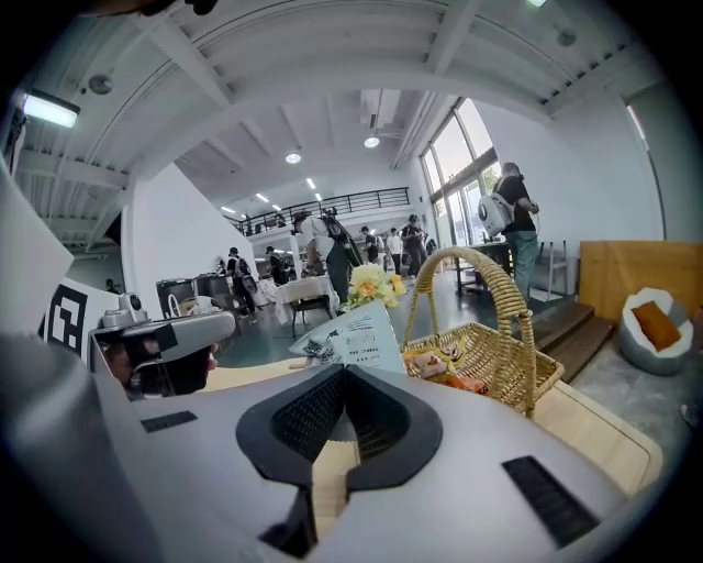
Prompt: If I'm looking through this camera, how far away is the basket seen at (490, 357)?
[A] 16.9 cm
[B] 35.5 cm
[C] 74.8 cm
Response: A

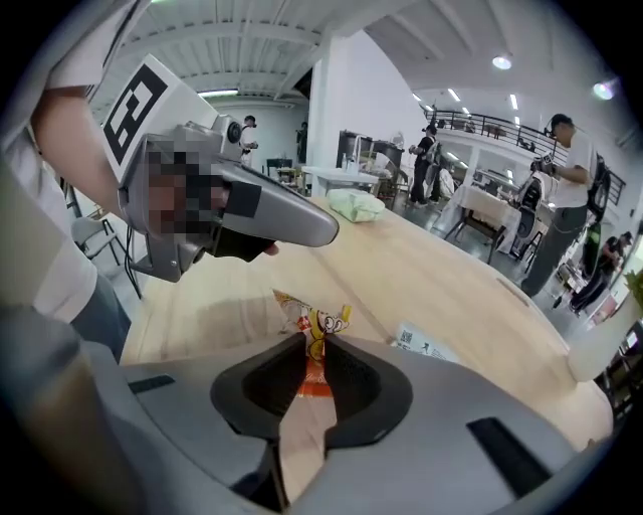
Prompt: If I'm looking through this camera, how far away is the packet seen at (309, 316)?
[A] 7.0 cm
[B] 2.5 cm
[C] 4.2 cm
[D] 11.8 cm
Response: D

